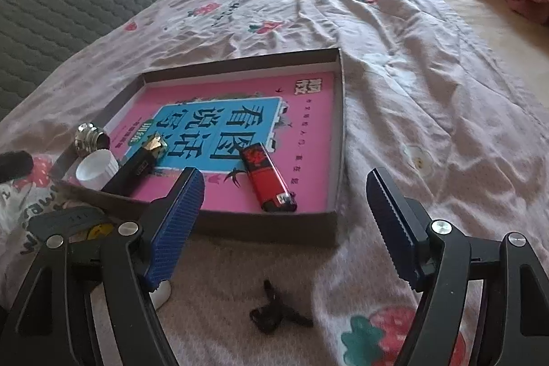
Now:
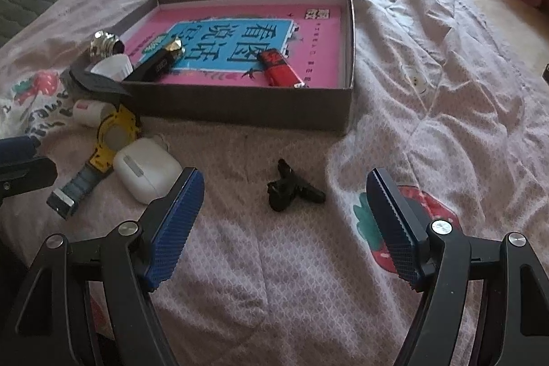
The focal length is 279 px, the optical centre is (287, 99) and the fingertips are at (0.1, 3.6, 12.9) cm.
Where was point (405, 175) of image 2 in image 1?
[402, 296]
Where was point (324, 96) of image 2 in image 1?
[305, 221]
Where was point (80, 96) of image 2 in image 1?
[69, 195]
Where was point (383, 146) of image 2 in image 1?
[378, 264]
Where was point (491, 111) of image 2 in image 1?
[508, 189]
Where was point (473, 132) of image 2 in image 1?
[487, 223]
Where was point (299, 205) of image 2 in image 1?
[286, 327]
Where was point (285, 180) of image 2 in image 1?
[270, 305]
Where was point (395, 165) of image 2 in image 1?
[391, 285]
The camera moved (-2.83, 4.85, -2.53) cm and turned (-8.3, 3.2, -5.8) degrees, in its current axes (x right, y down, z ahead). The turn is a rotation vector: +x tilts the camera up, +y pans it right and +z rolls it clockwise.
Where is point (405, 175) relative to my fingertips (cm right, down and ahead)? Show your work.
Same point in image 1: (402, 296)
Lens distortion: too large to triangulate
Estimated depth ≈ 16.2 cm
Right of the camera ≈ 7.5 cm
Down from the camera ≈ 4.9 cm
Offset = (right, down, depth) − fingertips = (7.5, 4.9, 16.2) − (0.1, 3.6, 12.9) = (7.4, 1.3, 3.3) cm
Would the fingertips close on that exact spot? no
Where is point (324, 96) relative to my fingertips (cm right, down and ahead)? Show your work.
Same point in image 1: (305, 221)
Lens distortion: too large to triangulate
Estimated depth ≈ 18.2 cm
Right of the camera = (x − centre x) × depth ÷ focal length = (324 − 287) × 18.2 ÷ 279 = 2.4 cm
Down from the camera = (y − centre y) × depth ÷ focal length = (96 − 99) × 18.2 ÷ 279 = -0.2 cm
Offset = (right, down, depth) − fingertips = (2.4, -0.2, 18.2) − (0.1, 3.6, 12.9) = (2.3, -3.8, 5.3) cm
Would the fingertips close on that exact spot? no
